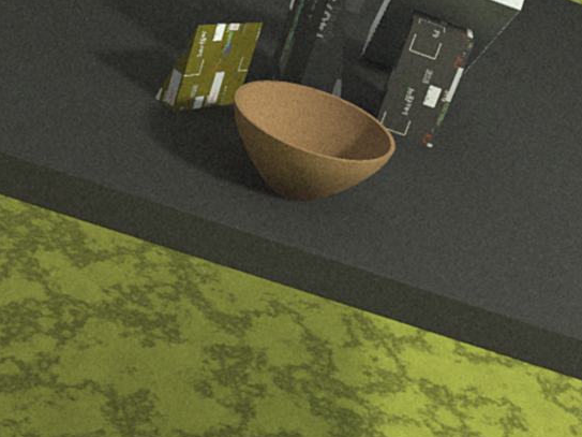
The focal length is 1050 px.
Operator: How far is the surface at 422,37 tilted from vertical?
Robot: 0 deg
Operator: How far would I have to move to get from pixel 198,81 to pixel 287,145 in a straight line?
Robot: 140 mm
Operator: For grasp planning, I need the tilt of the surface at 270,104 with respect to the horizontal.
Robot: 62 deg
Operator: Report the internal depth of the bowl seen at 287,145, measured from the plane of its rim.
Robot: 44 mm
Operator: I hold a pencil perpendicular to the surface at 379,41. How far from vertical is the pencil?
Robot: 36 deg
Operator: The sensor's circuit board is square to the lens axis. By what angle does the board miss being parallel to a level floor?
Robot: 63 deg
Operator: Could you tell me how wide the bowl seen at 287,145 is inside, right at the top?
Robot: 102 mm
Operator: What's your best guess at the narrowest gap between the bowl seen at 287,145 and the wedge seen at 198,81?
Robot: 53 mm
